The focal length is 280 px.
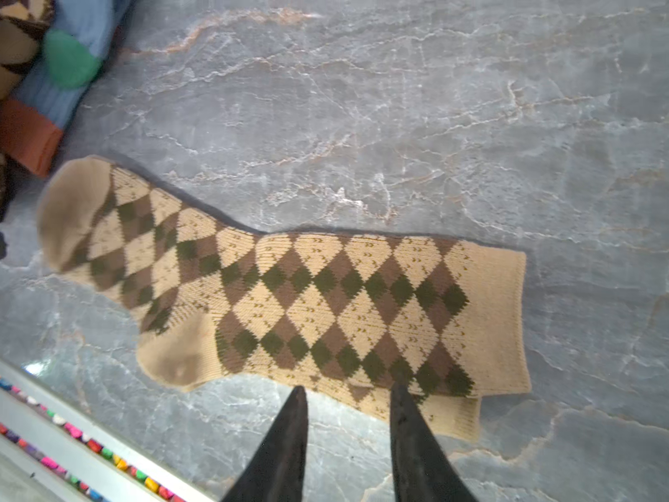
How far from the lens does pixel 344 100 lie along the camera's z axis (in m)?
0.177

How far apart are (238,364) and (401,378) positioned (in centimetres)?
10.0

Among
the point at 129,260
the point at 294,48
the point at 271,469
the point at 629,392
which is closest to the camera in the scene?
the point at 271,469

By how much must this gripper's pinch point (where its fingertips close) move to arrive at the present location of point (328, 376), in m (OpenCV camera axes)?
(-0.008, 0.020, 0.070)

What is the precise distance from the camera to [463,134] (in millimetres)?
158

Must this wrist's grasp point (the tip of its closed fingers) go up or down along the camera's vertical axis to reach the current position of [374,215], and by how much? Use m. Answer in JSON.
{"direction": "up", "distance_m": 0.069}

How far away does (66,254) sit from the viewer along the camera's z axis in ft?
0.718

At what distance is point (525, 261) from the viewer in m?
0.148

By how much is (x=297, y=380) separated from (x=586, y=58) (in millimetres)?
234

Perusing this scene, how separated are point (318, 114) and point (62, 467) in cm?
30.3

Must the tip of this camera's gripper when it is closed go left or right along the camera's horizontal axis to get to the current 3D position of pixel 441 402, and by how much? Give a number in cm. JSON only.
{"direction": "right", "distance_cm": 5.3}

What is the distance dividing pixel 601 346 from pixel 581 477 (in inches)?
2.43

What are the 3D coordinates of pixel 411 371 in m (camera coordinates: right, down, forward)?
(0.043, 0.062, 0.155)

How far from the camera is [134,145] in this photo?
0.216m

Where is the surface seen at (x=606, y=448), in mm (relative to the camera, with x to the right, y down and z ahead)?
(135, 91, 135)

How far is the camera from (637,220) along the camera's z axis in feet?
0.446

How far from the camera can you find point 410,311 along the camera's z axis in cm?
15.7

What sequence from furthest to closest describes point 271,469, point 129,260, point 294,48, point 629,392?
point 129,260, point 294,48, point 629,392, point 271,469

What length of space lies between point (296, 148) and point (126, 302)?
15.7cm

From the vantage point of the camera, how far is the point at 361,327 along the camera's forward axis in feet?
0.534

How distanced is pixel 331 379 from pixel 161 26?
0.879 ft

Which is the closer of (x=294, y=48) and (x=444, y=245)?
(x=444, y=245)

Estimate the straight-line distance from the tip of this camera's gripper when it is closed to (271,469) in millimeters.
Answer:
38

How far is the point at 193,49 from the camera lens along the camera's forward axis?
8.16 inches

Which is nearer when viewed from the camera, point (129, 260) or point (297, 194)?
point (297, 194)

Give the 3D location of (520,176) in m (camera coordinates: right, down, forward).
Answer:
(0.103, -0.038, 0.150)

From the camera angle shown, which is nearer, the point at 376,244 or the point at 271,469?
the point at 271,469
